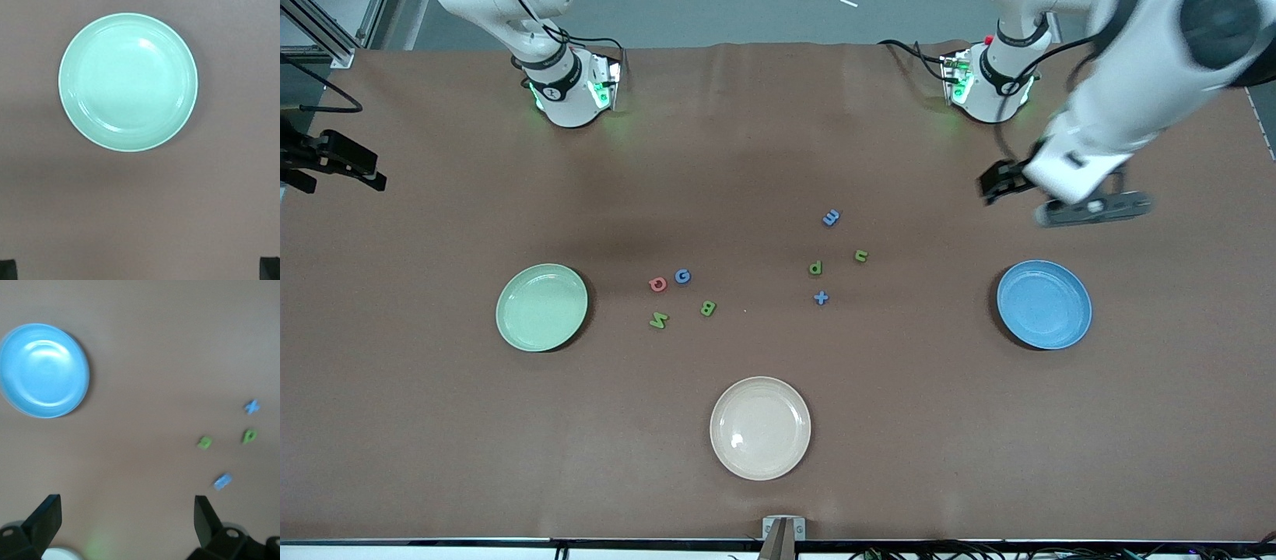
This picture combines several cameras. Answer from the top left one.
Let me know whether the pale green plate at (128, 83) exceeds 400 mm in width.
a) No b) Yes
a
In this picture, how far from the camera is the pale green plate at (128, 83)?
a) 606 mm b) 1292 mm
a
